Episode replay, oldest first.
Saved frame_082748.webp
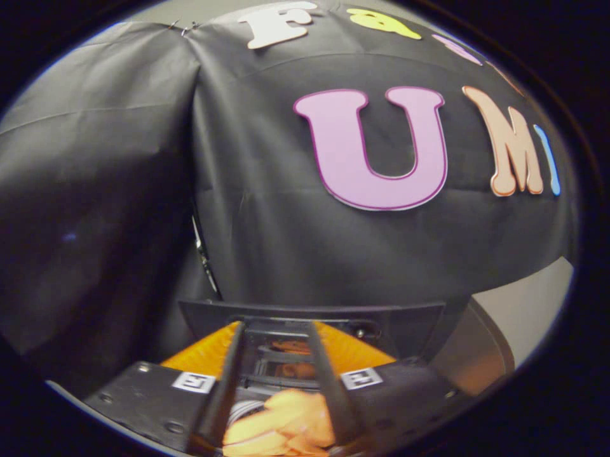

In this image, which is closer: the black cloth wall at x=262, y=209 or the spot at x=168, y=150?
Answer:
spot at x=168, y=150
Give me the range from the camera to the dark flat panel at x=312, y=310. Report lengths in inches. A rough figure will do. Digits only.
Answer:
8
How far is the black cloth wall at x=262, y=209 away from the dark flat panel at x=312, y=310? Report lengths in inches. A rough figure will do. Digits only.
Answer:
12
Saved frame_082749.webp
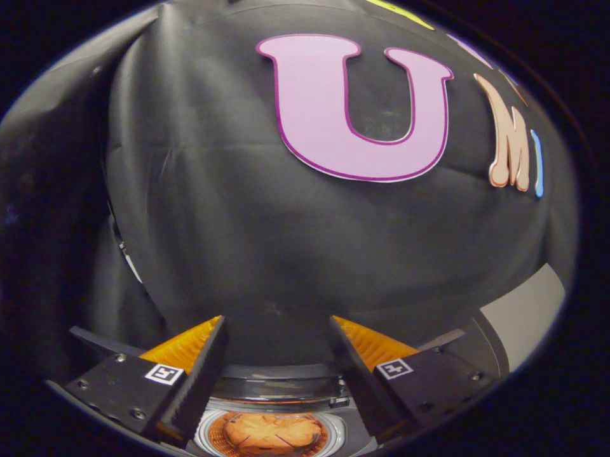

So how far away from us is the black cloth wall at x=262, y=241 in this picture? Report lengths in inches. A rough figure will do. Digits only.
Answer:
13
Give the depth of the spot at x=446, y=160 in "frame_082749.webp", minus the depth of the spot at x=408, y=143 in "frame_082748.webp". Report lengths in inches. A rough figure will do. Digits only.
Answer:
-3
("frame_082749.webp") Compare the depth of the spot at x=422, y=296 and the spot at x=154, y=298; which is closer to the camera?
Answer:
spot at x=154, y=298
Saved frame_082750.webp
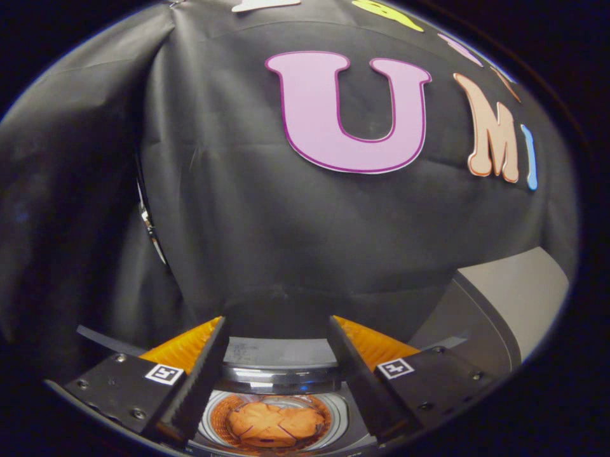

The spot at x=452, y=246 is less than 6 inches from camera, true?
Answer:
no
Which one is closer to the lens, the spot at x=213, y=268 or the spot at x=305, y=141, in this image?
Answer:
spot at x=305, y=141
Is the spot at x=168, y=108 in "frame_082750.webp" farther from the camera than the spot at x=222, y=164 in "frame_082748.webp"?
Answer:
no
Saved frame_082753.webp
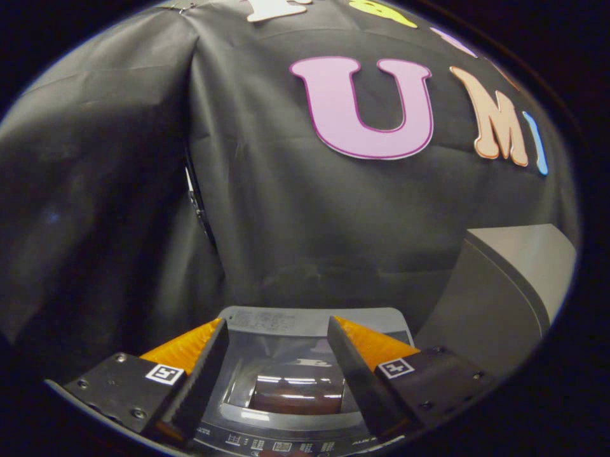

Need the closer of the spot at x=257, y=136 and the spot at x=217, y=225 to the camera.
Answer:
spot at x=257, y=136
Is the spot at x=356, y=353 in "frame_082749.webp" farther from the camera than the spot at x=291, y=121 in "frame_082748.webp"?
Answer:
no
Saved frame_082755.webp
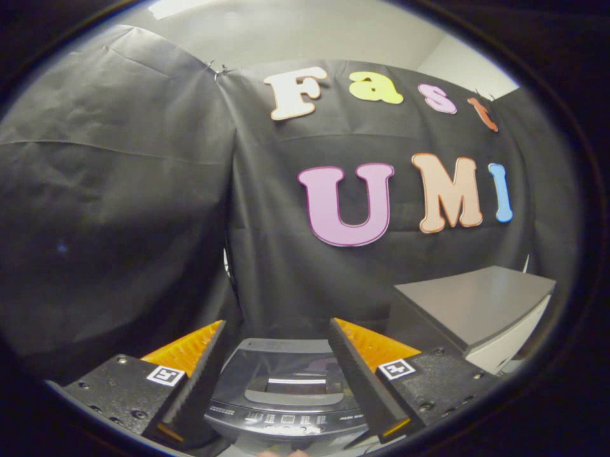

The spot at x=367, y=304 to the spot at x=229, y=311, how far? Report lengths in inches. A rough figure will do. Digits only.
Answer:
14
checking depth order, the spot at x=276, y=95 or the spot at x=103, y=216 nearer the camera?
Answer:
spot at x=103, y=216
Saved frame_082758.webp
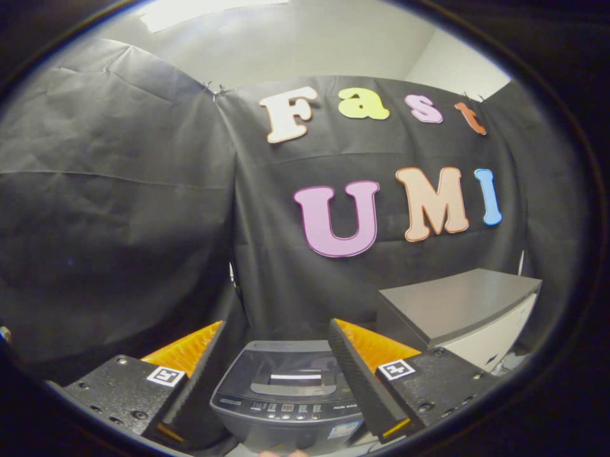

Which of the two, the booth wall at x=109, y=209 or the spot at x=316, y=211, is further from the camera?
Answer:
spot at x=316, y=211
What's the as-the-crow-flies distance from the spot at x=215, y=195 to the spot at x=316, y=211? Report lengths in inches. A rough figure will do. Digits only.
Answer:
11
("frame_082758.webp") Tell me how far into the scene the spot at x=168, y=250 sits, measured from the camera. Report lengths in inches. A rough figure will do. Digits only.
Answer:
14
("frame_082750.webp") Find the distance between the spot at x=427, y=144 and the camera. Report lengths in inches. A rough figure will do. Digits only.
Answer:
10
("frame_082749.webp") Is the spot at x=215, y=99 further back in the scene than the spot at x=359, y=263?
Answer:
no
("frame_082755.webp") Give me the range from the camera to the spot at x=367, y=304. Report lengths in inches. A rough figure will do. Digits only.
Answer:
18
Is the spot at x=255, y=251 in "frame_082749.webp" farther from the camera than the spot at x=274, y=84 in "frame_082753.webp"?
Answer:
yes
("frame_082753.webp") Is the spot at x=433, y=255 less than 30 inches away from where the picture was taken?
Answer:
yes
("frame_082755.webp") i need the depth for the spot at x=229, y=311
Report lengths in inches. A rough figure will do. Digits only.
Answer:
18
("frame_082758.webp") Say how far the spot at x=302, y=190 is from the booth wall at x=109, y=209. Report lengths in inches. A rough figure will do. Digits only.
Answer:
18
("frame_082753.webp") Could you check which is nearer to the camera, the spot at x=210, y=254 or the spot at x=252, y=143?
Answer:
spot at x=252, y=143
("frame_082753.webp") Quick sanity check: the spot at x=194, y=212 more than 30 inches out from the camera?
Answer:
no
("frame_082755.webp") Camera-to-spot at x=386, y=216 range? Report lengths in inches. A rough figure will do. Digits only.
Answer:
18
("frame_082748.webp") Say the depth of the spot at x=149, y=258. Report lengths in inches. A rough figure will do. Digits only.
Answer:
11
